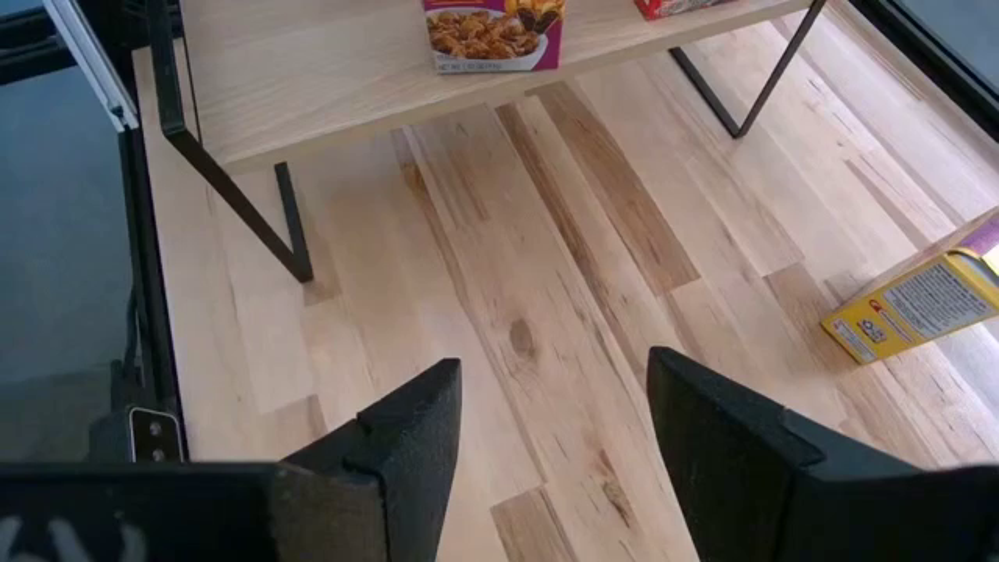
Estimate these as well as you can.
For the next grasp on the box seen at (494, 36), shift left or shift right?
Left
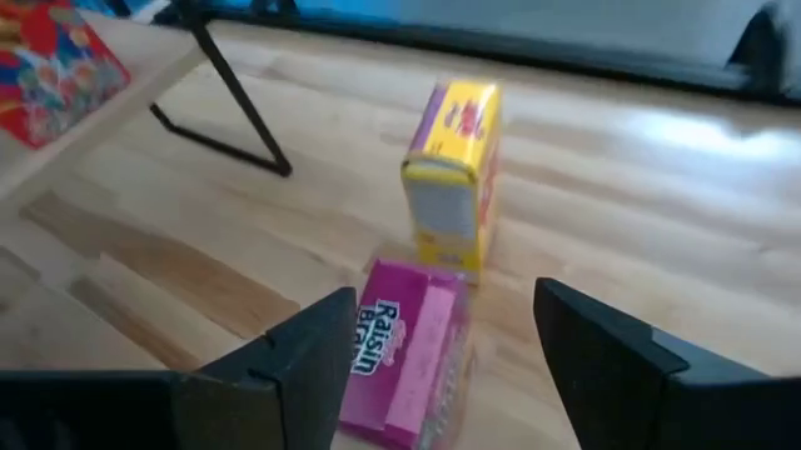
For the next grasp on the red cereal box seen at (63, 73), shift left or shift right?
Left
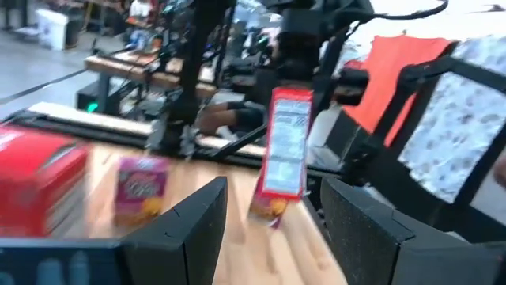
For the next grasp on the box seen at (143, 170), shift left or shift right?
Left
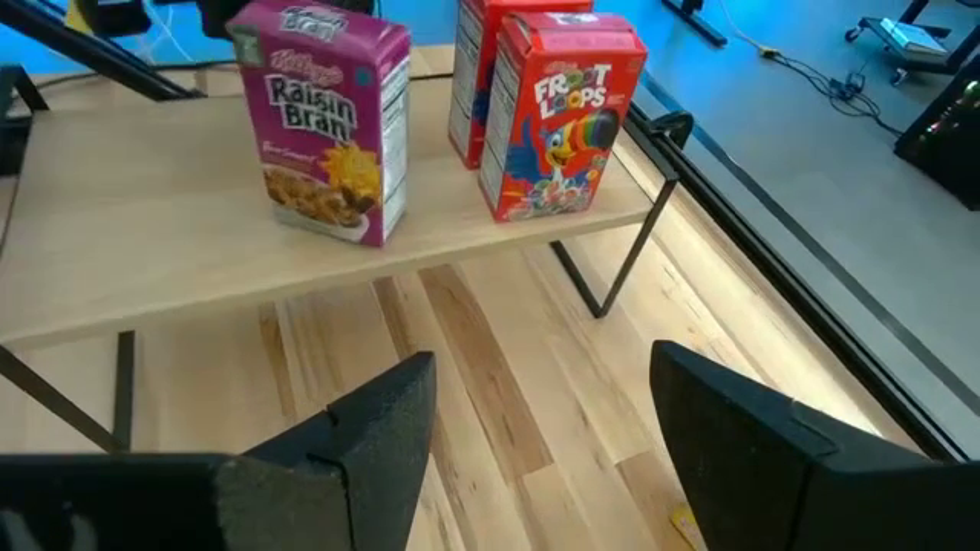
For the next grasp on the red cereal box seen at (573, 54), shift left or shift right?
Right
